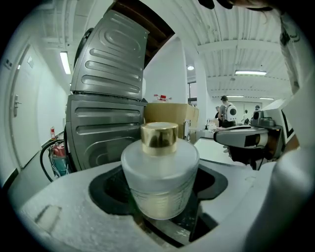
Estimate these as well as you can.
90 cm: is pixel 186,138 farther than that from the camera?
no

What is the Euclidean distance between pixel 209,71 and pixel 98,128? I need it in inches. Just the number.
140.0

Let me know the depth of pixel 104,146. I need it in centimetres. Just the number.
38.2

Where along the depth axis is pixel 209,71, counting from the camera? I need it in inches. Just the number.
81.6

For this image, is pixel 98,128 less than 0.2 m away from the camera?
no

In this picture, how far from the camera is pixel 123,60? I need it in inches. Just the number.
15.0

